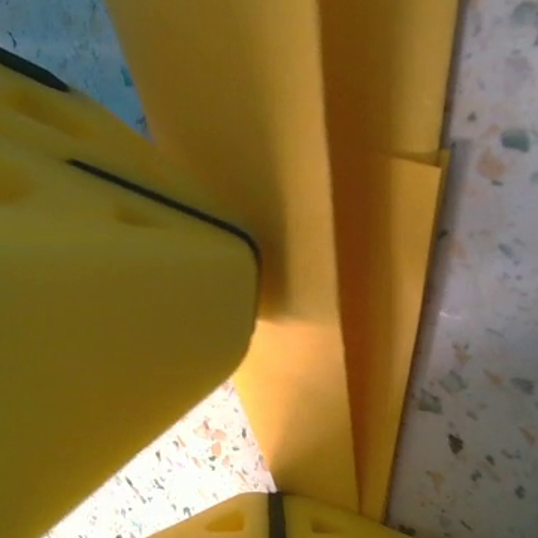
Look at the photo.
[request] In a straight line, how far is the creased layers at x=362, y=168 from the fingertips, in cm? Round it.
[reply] 6 cm
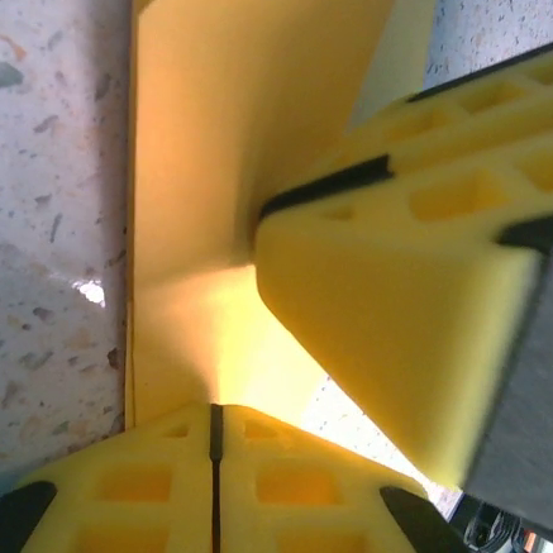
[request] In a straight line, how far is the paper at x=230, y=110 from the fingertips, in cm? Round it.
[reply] 6 cm
